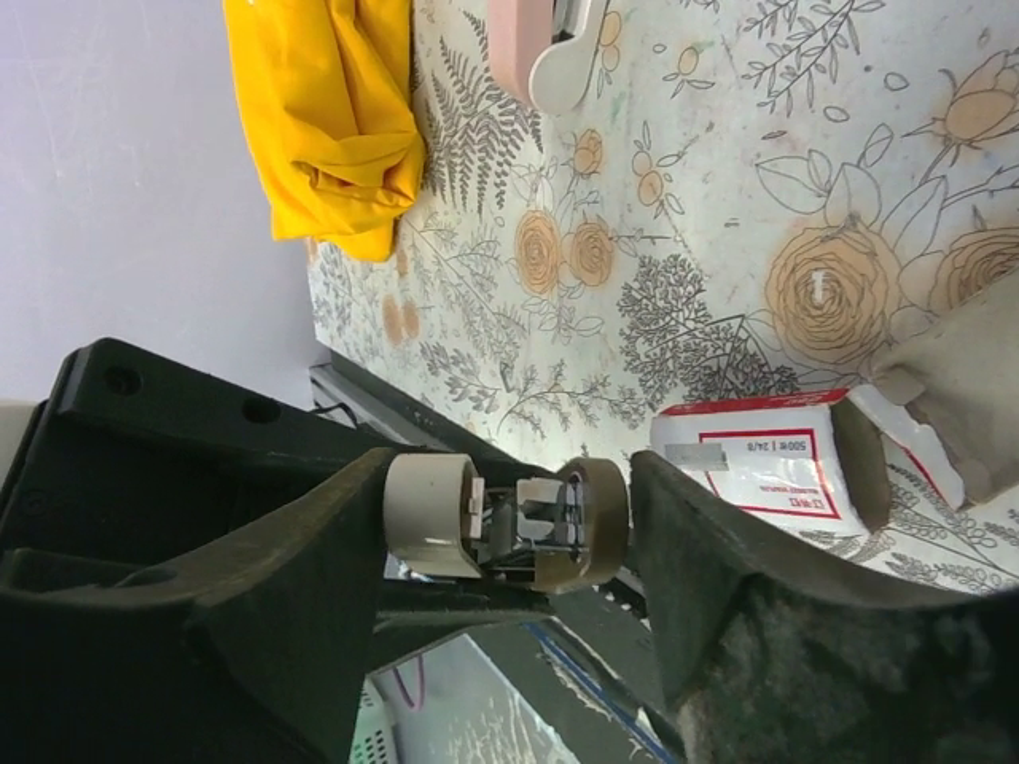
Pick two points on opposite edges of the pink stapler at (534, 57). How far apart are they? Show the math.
Physical size ≈ 3.9 cm
Edges: (489, 57), (594, 57)
Apparent size = 594 − 489 = 105 px
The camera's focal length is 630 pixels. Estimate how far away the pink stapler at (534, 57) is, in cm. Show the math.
Depth = focal length × physical size / apparent size = 630 × 3.9 / 105 = 23.4 cm
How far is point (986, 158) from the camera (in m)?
0.135
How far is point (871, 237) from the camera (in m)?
0.159
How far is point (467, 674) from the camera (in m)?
0.476
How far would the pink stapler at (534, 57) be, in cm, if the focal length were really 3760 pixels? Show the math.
Depth = focal length × physical size / apparent size = 3760 × 3.9 / 105 = 139.7 cm
